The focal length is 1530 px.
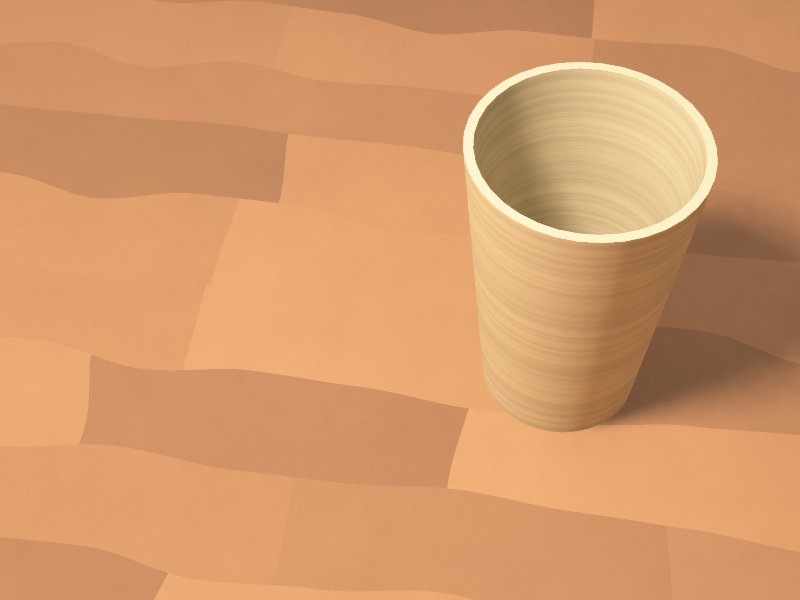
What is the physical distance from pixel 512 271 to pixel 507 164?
0.049m

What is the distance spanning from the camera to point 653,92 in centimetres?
46.3

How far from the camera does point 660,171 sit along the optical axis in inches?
18.75

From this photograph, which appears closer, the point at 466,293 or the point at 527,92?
the point at 527,92

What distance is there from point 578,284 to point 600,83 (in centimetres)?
7.0

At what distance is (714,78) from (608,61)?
4.3cm

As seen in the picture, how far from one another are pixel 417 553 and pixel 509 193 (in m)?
0.118

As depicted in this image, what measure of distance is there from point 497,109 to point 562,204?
0.055 metres

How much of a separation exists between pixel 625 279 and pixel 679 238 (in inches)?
0.75

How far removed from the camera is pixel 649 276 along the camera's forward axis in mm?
443

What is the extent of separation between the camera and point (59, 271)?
555mm

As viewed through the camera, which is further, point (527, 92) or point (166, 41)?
point (166, 41)

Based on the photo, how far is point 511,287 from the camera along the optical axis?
45.4cm

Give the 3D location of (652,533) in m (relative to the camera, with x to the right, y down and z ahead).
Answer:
(0.080, 0.074, 0.488)

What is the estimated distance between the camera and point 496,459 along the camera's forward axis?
505mm

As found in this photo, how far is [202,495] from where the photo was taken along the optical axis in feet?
1.626

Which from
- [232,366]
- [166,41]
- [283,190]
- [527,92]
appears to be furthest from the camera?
[166,41]

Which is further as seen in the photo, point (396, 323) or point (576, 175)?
point (396, 323)

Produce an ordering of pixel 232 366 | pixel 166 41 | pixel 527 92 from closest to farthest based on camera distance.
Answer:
1. pixel 527 92
2. pixel 232 366
3. pixel 166 41

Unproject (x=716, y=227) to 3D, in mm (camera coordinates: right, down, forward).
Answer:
(118, -27, 571)

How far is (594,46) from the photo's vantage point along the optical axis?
63.5 centimetres

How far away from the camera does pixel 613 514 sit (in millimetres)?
492

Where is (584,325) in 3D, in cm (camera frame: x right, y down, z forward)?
(5.5, 0.8, 45.7)
